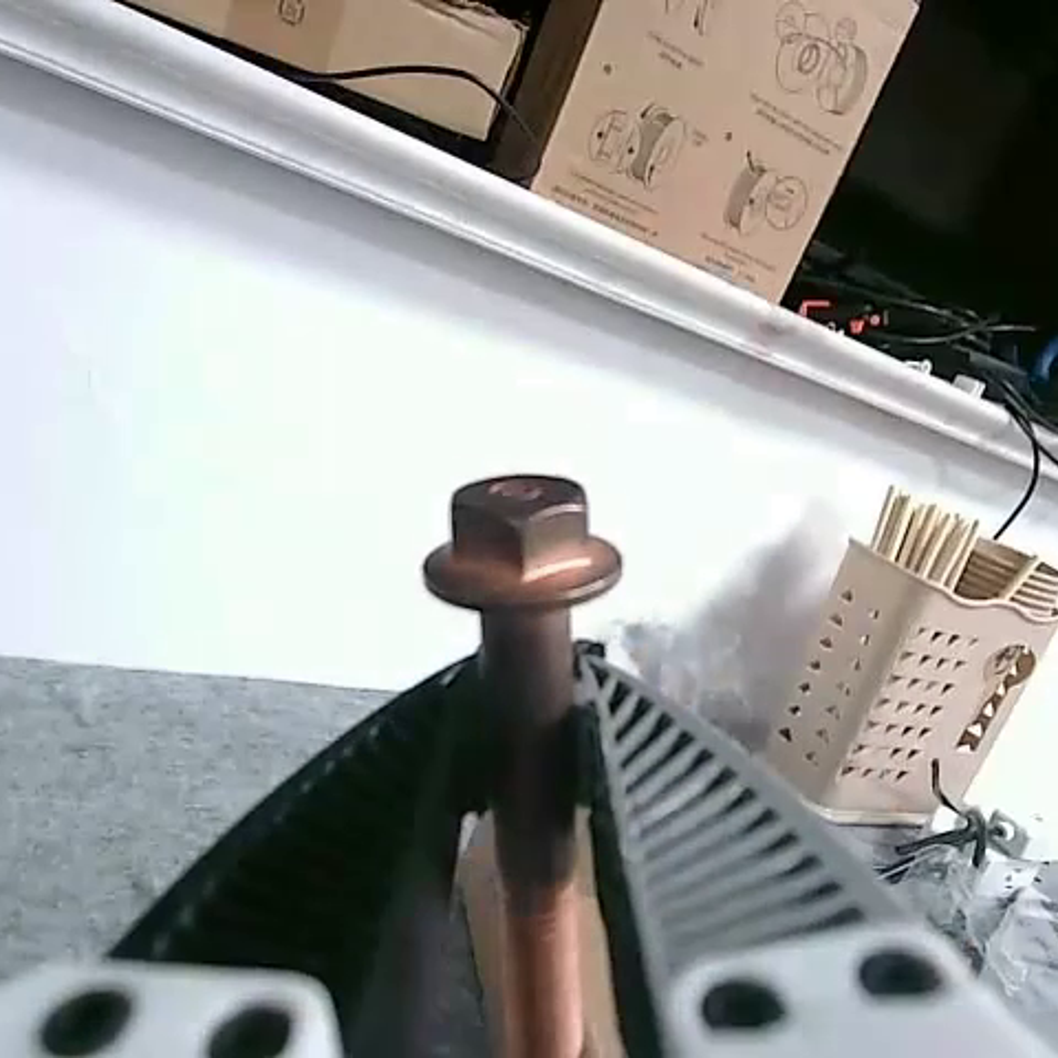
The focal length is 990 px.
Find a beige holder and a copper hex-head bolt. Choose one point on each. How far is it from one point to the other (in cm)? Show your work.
Beige holder: at (915, 673), depth: about 59.3 cm
Copper hex-head bolt: at (523, 560), depth: about 11.0 cm
Offset in the image plane: about 23.3 cm
Depth offset = 59.3 - 11.0 = 48.3 cm
Distance = sqrt(offset in the image plane^2 + depth offset^2) = sqrt(23.3^2 + 48.3^2) = 53.6 cm
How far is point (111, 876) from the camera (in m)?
0.33
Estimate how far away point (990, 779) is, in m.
0.88
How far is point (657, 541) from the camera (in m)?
0.61
